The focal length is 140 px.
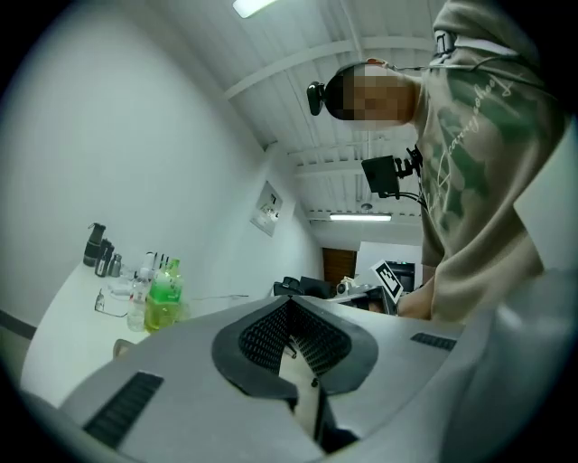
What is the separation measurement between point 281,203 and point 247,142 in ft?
3.123

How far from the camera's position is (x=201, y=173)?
1.102m

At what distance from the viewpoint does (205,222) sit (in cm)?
117.8

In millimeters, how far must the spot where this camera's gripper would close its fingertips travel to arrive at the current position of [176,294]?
522

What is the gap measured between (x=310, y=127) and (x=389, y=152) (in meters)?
1.128

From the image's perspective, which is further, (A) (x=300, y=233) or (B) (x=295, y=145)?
(A) (x=300, y=233)

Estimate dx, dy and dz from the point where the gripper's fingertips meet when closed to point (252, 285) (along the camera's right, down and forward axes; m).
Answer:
(-0.437, 0.615, 1.453)

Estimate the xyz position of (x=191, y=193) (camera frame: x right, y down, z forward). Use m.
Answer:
(-0.849, -0.325, 1.035)

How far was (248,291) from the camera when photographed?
150.9cm

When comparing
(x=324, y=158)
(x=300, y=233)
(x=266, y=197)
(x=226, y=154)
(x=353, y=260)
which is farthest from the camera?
(x=353, y=260)

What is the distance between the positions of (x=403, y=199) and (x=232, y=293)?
124.32 inches

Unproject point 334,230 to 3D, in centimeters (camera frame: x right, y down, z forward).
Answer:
(125.5, 0.1, 358.0)

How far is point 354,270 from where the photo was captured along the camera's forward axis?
15.064ft

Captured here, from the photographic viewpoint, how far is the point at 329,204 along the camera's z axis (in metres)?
3.077

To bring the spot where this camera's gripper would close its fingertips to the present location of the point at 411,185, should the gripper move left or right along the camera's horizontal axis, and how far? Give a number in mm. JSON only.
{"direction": "right", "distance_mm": 2064}

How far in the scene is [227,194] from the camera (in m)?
1.370

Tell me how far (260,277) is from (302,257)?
1676 mm

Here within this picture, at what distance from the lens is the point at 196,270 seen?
3.578ft

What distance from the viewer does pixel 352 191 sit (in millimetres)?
2431

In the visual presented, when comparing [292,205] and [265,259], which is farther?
[292,205]

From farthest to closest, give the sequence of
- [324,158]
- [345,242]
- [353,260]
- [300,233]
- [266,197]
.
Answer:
[353,260], [345,242], [300,233], [324,158], [266,197]

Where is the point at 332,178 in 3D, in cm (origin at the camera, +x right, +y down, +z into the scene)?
(79.4, -91.4, 228.2)

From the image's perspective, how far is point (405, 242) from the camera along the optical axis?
2.989m

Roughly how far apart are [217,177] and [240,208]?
41.9 centimetres

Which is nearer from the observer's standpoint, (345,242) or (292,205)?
(292,205)

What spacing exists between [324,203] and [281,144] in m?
1.652

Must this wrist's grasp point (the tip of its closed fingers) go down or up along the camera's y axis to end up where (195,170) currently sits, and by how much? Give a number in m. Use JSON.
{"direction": "up", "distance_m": 0.592}
